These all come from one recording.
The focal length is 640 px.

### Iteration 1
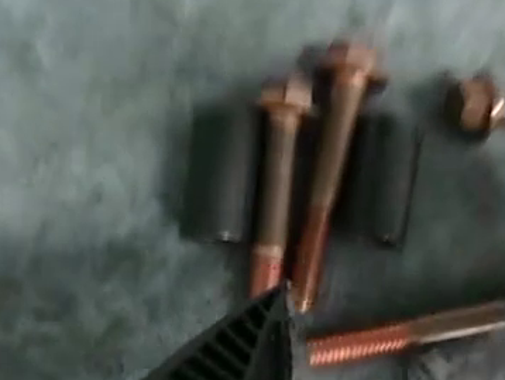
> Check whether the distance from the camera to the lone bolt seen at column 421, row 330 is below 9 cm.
No

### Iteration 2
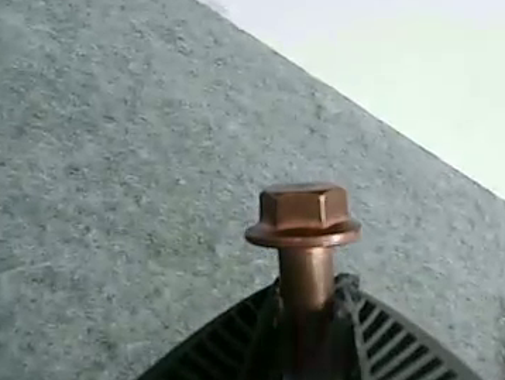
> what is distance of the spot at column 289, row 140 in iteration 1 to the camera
The spot at column 289, row 140 in iteration 1 lies at roughly 16.4 cm from the camera.
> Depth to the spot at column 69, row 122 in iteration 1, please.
The z-distance from the camera to the spot at column 69, row 122 in iteration 1 is 17.3 cm.
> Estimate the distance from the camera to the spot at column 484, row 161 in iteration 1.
The spot at column 484, row 161 in iteration 1 has a depth from the camera of 17.6 cm.
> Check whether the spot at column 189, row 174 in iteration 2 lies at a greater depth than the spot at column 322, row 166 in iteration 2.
No
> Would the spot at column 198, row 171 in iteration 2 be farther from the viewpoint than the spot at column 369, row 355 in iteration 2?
Yes
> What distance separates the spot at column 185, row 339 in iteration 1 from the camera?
The camera is separated from the spot at column 185, row 339 in iteration 1 by 16.0 cm.
